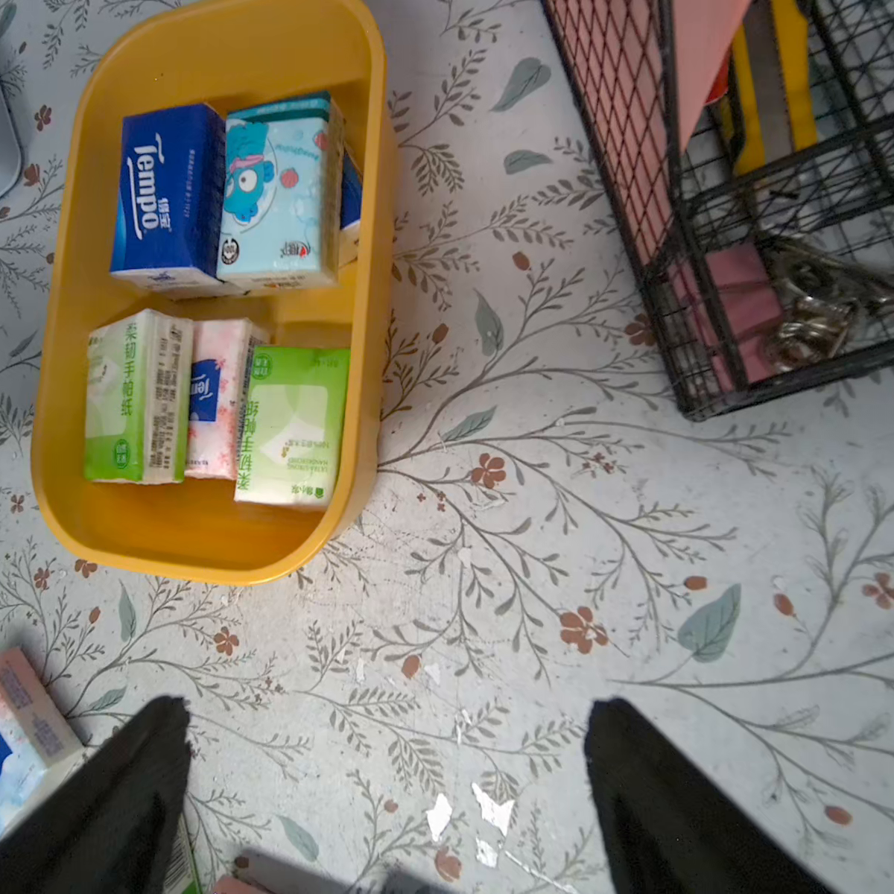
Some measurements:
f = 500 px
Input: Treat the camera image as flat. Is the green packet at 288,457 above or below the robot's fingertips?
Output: The green packet at 288,457 appears above the robot's fingertips in the camera image.
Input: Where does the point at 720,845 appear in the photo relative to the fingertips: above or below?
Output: The point at 720,845 appears below the fingertips in the photo.
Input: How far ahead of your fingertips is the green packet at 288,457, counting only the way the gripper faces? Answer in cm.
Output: About 14.1cm along the axis.
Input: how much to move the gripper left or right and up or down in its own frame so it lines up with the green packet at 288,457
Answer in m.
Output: It's 0.050m to the left and 0.023m down.
